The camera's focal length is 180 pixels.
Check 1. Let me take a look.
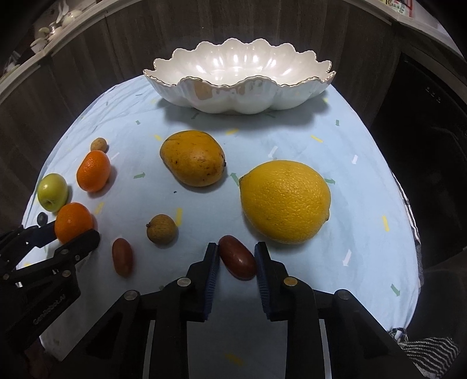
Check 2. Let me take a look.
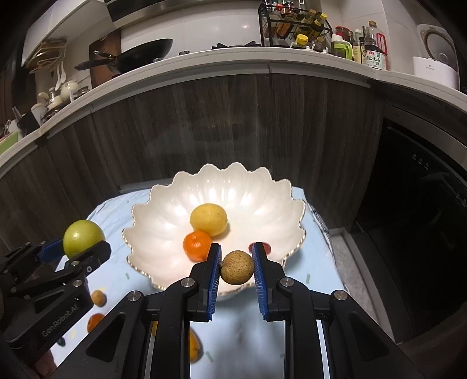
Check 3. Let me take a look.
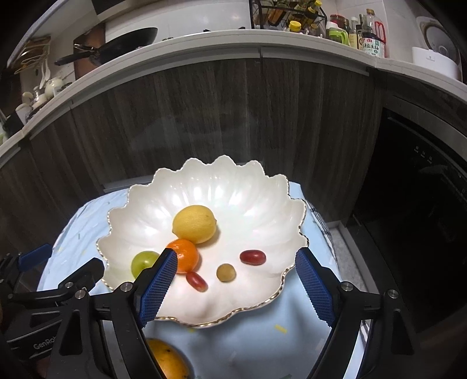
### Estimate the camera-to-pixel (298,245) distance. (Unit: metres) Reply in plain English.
That's 0.182 meters.

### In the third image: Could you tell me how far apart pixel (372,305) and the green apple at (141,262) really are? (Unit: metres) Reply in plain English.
Around 0.218 meters, point to point.

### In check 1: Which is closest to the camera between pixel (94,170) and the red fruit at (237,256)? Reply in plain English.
The red fruit at (237,256) is closest.

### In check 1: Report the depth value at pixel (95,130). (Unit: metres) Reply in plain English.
0.224 meters or so.

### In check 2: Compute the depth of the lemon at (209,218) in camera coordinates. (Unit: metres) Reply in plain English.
Roughly 0.272 meters.

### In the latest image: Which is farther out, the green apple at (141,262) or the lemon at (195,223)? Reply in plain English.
Farther: the lemon

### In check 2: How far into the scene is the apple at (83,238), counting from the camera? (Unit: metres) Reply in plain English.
About 0.113 meters.

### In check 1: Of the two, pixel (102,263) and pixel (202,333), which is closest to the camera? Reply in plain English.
Pixel (202,333) is the nearer one.

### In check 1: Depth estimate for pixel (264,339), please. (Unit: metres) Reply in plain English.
Roughly 0.091 meters.

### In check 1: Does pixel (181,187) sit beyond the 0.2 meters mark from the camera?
no

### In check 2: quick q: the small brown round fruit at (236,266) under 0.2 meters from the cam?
yes

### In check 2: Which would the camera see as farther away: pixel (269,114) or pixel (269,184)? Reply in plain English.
Probably pixel (269,114).

